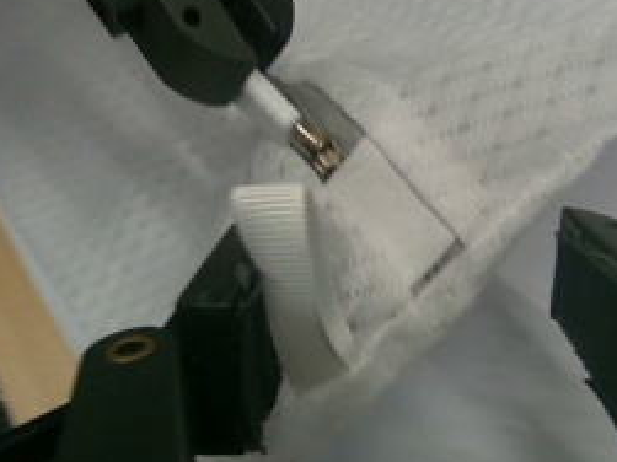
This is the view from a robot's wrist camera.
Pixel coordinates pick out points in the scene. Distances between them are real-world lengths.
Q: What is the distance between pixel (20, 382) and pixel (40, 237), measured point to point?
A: Approx. 4.6 cm
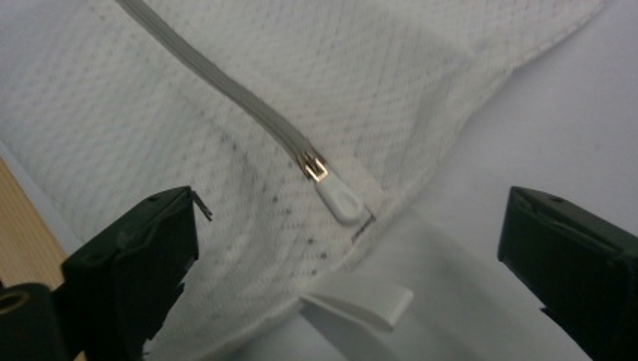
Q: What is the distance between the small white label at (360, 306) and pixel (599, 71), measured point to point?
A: Approx. 15.6 cm
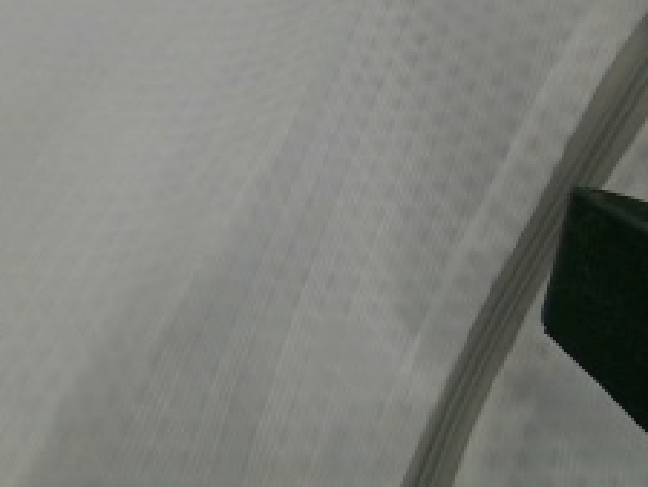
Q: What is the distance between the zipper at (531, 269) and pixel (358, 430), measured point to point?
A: Approx. 6.3 cm
